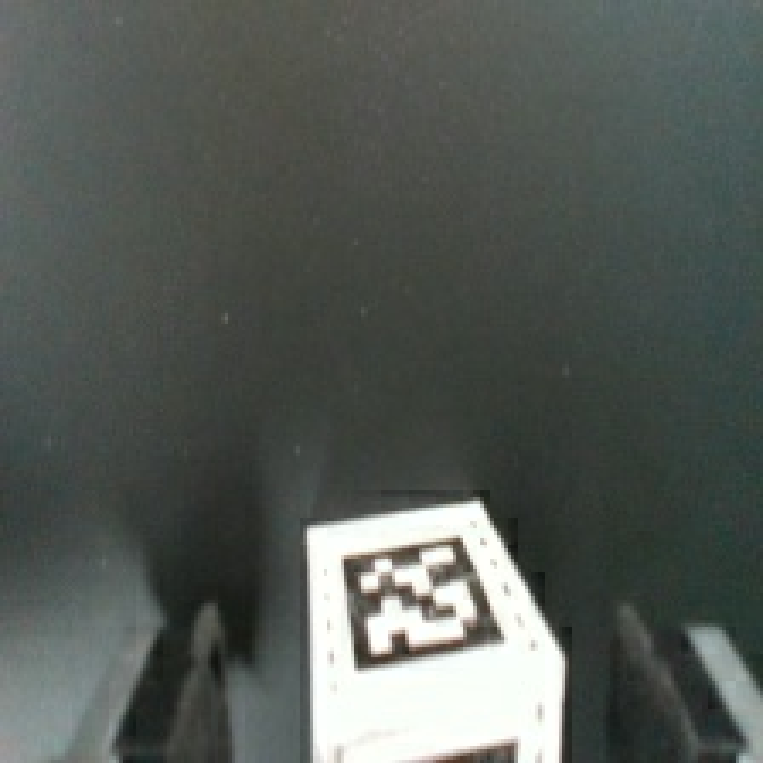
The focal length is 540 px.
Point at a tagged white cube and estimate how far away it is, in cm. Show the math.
Position in the image: (427, 638)
Edge pixels: (309, 637), (551, 630)
Apparent size = √((551 - 309)² + (637 - 630)²) = 242 px
Real size ≈ 3.3 cm
Distance from the camera = focal length × real size / apparent size = 540 × 3.3 / 242 = 7.4 cm
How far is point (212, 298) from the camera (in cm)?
8.4
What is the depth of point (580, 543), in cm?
10.2
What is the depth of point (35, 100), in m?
0.076
